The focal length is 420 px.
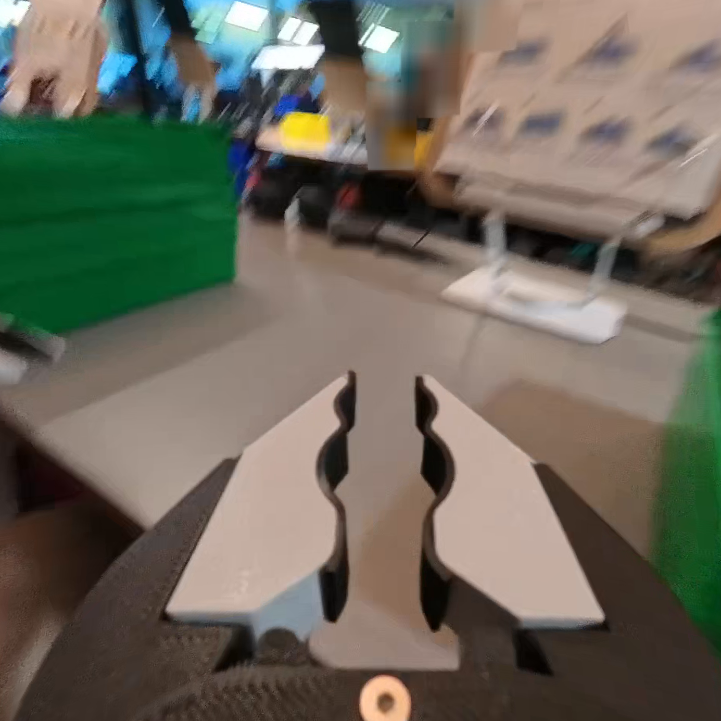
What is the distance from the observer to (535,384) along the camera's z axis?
15.67 inches

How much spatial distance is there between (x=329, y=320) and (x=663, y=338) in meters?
0.43

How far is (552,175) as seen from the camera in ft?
1.55

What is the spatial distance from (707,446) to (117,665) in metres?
0.24

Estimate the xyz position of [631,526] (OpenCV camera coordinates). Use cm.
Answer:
(17.6, 10.8, 24.8)

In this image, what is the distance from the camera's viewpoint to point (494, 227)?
1.864 feet

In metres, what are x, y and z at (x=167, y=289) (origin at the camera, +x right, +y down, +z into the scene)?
(-0.210, -0.073, 0.495)

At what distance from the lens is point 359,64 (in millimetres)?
1993

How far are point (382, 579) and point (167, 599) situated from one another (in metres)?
0.17

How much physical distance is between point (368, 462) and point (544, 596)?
0.762ft

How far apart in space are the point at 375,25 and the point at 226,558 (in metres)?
6.66

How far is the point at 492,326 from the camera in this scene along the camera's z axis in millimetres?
517

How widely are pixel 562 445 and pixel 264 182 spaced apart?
0.80 meters

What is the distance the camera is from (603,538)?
69 mm

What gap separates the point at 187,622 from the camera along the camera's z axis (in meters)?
0.06

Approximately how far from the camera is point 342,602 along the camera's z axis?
0.240 ft

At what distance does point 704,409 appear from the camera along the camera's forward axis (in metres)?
0.22

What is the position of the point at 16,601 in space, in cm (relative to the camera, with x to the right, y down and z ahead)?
(-26.1, 18.6, 31.7)
